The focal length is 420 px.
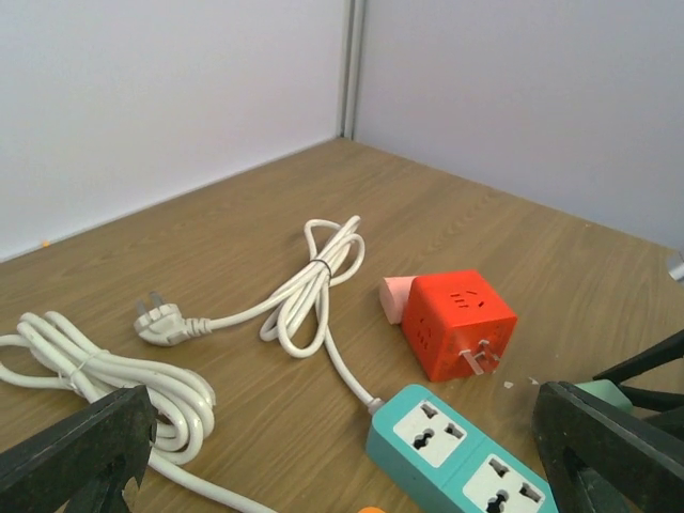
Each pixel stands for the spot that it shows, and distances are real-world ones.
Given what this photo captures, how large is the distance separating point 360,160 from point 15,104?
44.1 centimetres

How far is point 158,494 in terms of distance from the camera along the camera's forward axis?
23.8cm

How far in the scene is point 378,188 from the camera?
593 millimetres

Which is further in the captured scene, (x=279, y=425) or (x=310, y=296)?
(x=310, y=296)

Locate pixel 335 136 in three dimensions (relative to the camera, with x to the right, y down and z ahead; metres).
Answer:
(-0.010, -0.234, 0.788)

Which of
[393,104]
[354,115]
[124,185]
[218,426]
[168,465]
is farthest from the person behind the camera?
[354,115]

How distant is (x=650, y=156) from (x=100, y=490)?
650 mm

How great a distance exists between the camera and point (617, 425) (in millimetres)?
71

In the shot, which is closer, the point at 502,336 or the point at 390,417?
the point at 390,417

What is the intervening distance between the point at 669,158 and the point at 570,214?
0.13 meters

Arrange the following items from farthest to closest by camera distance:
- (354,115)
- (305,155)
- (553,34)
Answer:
(354,115)
(305,155)
(553,34)

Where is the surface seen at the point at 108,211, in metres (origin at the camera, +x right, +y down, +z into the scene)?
(-0.269, -0.058, 0.484)

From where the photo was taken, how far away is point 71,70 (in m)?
0.40

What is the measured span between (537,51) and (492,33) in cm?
6.8

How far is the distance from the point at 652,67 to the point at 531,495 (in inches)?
20.33

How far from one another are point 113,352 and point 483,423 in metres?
0.28

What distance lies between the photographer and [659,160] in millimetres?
521

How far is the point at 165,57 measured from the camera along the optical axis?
466mm

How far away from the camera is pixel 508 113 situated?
0.61 meters

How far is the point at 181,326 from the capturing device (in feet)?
1.05

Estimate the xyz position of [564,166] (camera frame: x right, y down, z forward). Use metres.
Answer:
(0.319, -0.135, 0.591)

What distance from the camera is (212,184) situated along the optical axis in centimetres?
56.2

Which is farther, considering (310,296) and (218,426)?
(310,296)
